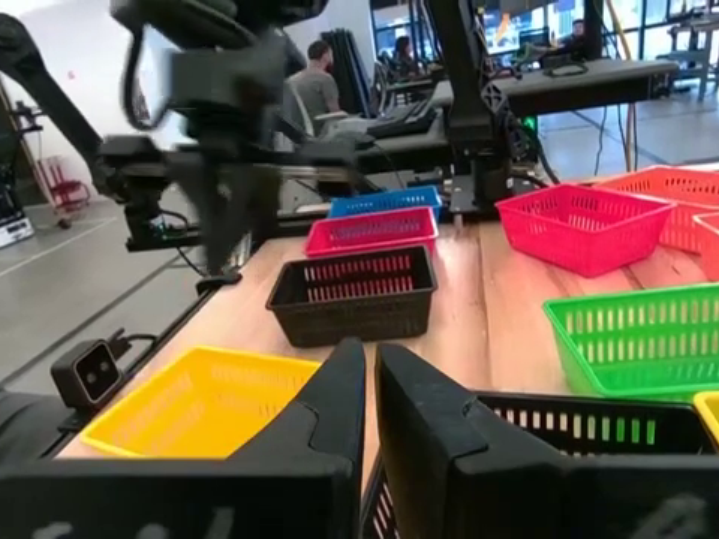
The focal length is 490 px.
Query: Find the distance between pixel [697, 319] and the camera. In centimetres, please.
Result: 36.5 centimetres or so.
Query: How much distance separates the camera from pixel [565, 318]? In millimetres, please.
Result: Roughly 370 millimetres.
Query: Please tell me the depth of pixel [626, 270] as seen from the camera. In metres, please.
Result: I'd estimate 0.522 metres.
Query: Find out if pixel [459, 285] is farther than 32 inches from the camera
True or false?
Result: False.
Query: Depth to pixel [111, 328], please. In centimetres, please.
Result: About 234.8 centimetres.
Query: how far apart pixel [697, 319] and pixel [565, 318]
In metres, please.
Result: They're about 0.092 metres apart.
